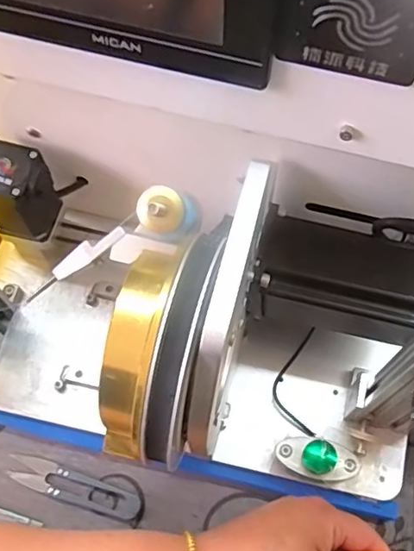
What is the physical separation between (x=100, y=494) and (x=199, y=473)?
78mm

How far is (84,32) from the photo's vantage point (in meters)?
0.26

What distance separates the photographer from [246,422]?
39.2 centimetres

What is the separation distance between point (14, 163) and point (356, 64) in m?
0.25

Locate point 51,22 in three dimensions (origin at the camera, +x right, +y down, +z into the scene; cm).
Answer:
(-6.7, -10.9, 25.6)

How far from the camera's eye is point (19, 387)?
41.4 centimetres

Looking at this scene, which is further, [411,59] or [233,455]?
[233,455]

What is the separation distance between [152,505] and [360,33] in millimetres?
334

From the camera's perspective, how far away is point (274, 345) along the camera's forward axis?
1.373 ft

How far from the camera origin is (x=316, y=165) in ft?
1.16

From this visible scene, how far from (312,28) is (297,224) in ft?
0.46

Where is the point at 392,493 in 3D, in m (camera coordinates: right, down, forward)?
(0.135, 0.158, 0.364)

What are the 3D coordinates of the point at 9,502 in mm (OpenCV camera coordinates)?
(-147, 170, 396)

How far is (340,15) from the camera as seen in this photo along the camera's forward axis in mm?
215

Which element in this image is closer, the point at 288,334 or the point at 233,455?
the point at 233,455

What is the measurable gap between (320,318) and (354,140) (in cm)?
18.8

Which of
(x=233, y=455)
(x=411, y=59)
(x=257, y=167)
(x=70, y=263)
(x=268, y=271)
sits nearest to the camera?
(x=411, y=59)

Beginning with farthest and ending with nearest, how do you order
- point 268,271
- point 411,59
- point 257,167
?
1. point 268,271
2. point 257,167
3. point 411,59

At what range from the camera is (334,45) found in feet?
0.75

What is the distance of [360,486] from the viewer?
36.6 centimetres

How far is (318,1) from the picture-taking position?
216 millimetres

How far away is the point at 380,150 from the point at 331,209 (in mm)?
117
